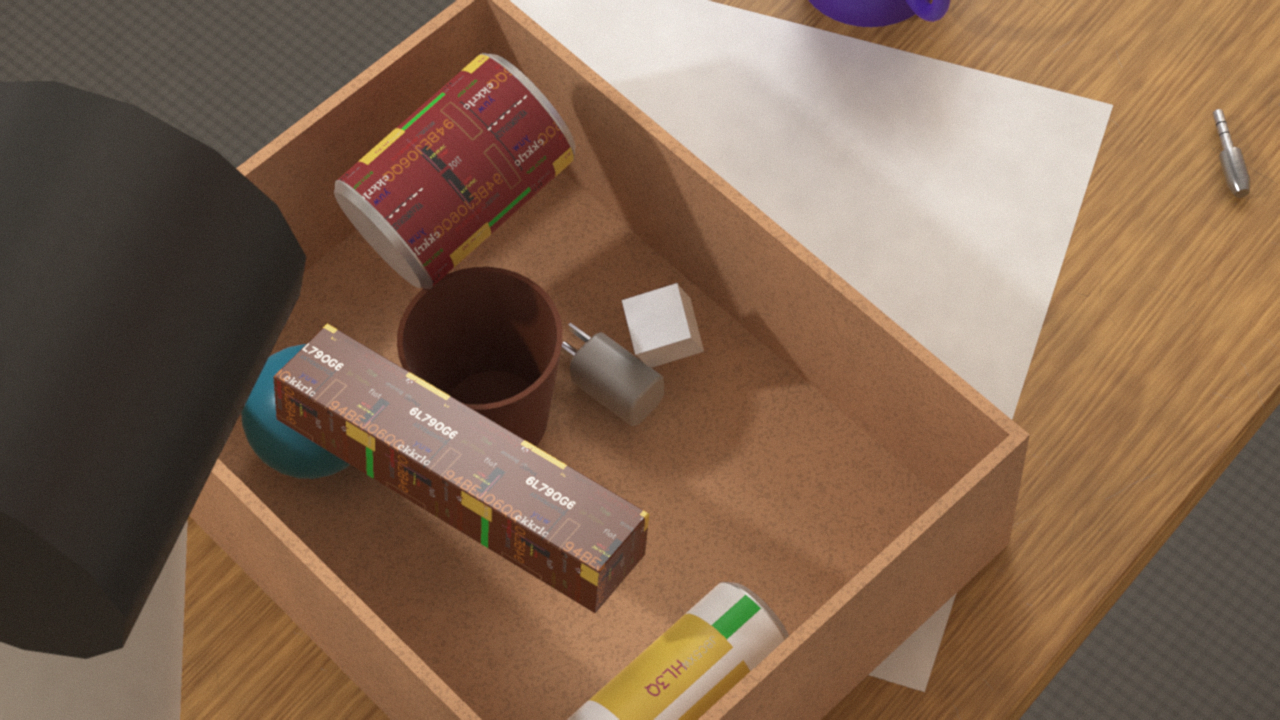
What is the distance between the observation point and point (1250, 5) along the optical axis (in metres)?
1.619

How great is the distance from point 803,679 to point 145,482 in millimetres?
678

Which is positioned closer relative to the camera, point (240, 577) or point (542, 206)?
point (240, 577)

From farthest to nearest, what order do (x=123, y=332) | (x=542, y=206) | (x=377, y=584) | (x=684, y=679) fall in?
(x=542, y=206)
(x=377, y=584)
(x=684, y=679)
(x=123, y=332)

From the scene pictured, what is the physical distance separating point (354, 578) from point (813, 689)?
25.8 centimetres

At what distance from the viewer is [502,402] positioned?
55.01 inches

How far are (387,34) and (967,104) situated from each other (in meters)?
1.300

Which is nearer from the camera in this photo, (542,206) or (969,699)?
(969,699)

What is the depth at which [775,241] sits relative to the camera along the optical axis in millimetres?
1408

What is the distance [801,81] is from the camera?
5.255 feet

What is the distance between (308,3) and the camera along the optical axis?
281.9 cm

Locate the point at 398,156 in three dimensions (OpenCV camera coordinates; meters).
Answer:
(-0.123, -0.104, 1.396)

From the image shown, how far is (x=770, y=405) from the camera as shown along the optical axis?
1.490 m

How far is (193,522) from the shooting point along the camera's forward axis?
1469mm

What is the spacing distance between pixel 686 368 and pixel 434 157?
0.202 meters

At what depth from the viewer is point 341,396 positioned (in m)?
1.374

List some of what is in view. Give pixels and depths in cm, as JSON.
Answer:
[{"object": "plug", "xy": [1231, 159], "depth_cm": 154.9}, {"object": "can", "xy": [456, 170], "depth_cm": 139.2}]

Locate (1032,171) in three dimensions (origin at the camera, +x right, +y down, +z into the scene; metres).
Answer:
(0.225, -0.108, 1.564)
